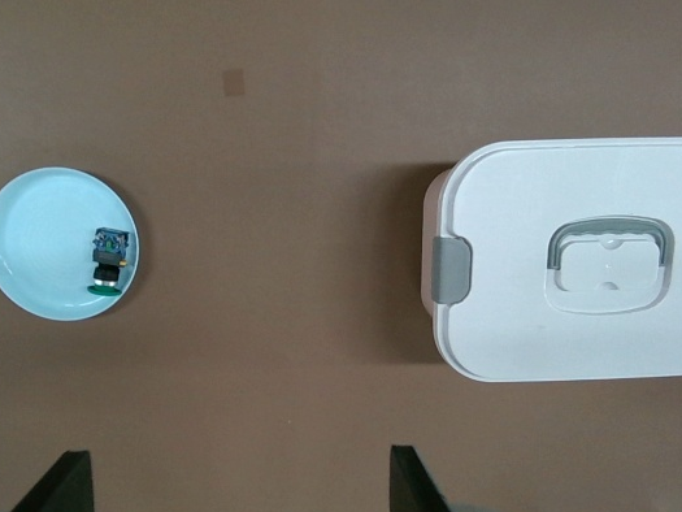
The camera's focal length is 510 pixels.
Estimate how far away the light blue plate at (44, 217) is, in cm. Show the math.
Physical size ≈ 18.4 cm
Edges: (60, 168), (60, 320)
Apparent size = 320 − 168 = 152 px
Depth = focal length × physical size ÷ apparent size = 510 × 18.4 ÷ 152 = 61.7 cm
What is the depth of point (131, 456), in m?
0.668
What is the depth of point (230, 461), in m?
0.675
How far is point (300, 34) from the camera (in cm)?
57.8
